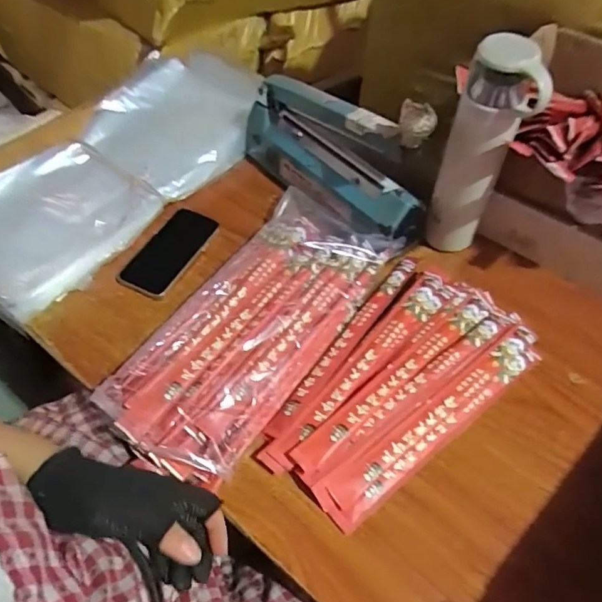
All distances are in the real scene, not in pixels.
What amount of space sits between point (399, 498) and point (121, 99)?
2.323 feet

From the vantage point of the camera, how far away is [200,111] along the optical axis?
786 mm

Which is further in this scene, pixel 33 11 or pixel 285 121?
pixel 33 11

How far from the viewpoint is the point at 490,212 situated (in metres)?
0.622

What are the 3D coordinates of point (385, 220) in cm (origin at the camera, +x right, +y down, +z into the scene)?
(10.5, -9.9, 60.4)

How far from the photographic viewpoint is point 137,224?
2.103 feet

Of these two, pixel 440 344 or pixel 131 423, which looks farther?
pixel 440 344

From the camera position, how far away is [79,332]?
55.6 centimetres

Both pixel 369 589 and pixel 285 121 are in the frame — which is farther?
pixel 285 121

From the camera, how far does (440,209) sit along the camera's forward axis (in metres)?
0.604

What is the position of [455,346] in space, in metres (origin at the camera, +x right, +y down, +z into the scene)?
(0.174, 0.053, 0.536)

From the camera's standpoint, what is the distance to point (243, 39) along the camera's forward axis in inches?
50.17

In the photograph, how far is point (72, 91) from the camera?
1.371 metres

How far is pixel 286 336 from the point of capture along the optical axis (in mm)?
523

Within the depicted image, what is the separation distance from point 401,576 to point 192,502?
0.203 m

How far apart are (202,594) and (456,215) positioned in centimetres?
50.6

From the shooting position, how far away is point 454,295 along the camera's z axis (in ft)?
1.918

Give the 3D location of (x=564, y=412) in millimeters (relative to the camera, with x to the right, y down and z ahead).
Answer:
(287, 123, 514)

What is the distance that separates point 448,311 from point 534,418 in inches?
5.92

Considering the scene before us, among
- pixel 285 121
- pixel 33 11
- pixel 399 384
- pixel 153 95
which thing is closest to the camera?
pixel 399 384

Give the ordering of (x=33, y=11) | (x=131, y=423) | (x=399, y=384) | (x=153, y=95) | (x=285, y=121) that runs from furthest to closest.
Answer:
(x=33, y=11) → (x=153, y=95) → (x=285, y=121) → (x=399, y=384) → (x=131, y=423)

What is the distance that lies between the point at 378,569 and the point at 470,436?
16.9cm

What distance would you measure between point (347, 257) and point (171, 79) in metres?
0.478
